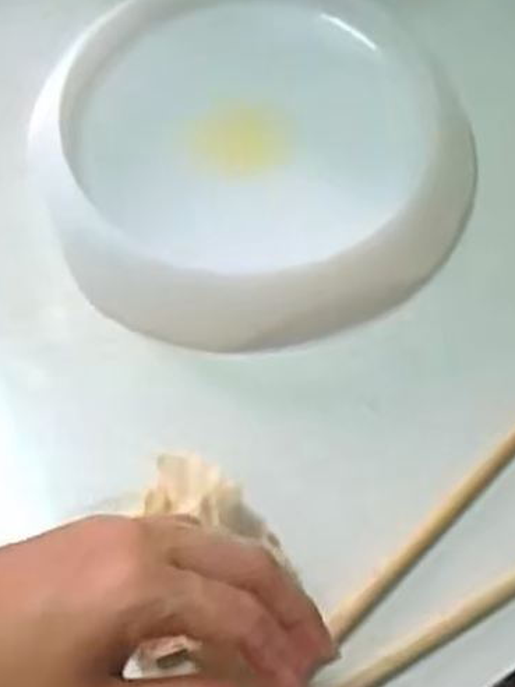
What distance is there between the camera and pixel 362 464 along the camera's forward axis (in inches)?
21.43

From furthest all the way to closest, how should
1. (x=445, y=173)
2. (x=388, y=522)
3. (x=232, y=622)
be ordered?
(x=445, y=173) → (x=388, y=522) → (x=232, y=622)

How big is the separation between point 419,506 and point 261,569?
14.7 centimetres

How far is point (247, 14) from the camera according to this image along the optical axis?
0.63m

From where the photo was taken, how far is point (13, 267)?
0.59 meters

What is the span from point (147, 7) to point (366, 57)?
0.453 ft

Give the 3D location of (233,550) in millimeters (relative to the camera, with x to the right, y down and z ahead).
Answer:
(-8, 71, 407)

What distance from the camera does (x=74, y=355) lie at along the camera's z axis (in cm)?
57.1

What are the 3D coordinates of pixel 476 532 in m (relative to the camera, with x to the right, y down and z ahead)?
(0.101, 0.085, 0.534)

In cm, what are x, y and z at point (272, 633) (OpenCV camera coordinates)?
(0.5, 9.6, 39.6)

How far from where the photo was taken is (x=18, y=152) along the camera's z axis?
0.61m

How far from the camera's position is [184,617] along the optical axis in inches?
15.03

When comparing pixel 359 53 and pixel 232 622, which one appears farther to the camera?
pixel 359 53

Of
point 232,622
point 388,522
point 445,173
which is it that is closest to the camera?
point 232,622

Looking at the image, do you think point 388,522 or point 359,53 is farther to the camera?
point 359,53

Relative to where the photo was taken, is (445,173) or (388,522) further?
(445,173)

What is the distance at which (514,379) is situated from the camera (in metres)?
0.56

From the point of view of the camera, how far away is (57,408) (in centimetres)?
55.7

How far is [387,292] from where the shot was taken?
23.20 inches

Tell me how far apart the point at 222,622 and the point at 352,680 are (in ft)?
0.47

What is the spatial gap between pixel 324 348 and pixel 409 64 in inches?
6.56

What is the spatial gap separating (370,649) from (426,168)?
24.6cm

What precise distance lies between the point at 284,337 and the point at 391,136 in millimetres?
126
